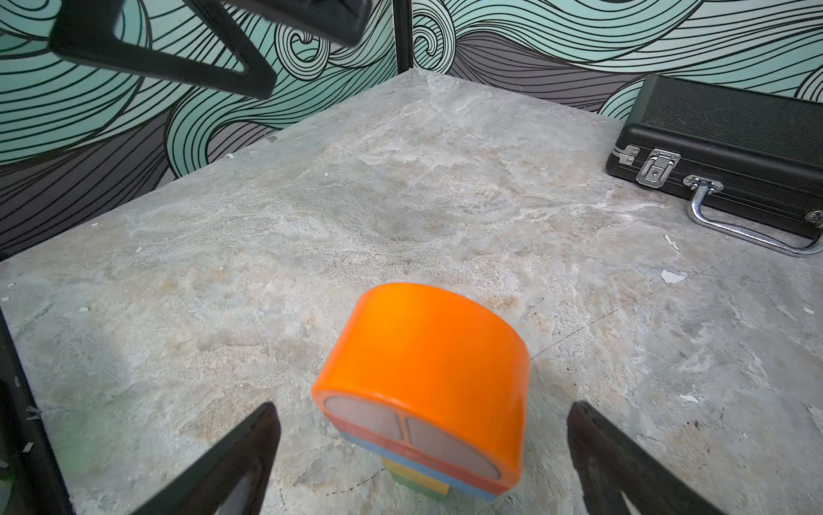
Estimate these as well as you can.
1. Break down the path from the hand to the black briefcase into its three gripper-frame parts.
32.1 centimetres to the right, 4.6 centimetres up, 25.9 centimetres forward
